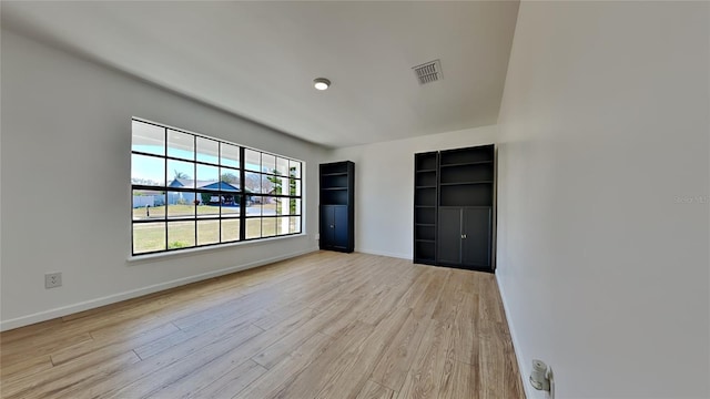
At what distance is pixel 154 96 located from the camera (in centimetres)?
277

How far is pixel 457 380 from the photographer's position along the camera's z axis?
1.41m

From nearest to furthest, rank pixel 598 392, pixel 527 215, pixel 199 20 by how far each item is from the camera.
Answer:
pixel 598 392 → pixel 527 215 → pixel 199 20

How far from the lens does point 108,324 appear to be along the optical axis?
2021 mm

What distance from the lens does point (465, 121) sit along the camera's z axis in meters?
3.77

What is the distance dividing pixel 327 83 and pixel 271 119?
1496 millimetres

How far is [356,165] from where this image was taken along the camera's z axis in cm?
530

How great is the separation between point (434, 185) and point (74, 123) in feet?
15.5

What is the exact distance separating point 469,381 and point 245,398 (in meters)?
1.32

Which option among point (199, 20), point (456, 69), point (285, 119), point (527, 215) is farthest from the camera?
point (285, 119)

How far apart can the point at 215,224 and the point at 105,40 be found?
2.31 meters

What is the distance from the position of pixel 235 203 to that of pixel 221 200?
239 mm

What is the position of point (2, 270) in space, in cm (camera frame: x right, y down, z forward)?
(-293, 60, 190)

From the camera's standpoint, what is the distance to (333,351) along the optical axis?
1676 millimetres

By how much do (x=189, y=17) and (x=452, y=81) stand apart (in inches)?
98.9

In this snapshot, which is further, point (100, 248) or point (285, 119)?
point (285, 119)

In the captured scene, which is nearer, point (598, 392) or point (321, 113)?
point (598, 392)

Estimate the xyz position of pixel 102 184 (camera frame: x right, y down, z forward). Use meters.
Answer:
(-2.67, -0.16, 2.41)

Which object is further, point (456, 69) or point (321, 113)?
point (321, 113)

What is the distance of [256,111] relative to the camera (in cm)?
337

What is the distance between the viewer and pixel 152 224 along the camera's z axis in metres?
2.83

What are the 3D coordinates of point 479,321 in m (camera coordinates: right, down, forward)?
(1.15, 1.13, 2.10)

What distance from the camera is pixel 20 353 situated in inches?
64.1
